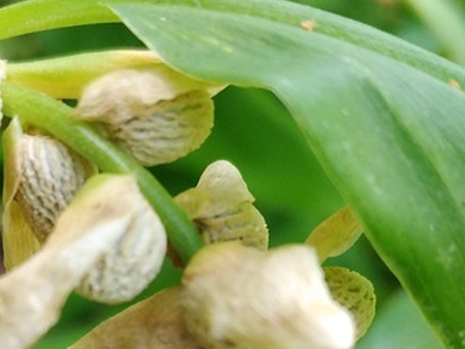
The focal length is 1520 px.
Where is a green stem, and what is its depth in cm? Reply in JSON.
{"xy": [100, 158], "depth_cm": 11.8}
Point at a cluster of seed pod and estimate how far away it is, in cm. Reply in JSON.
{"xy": [112, 258], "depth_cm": 11.0}
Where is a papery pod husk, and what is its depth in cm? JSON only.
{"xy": [49, 272], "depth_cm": 10.7}
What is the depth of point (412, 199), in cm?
11.9
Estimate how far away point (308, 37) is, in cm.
12.4
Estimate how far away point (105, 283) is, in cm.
11.1
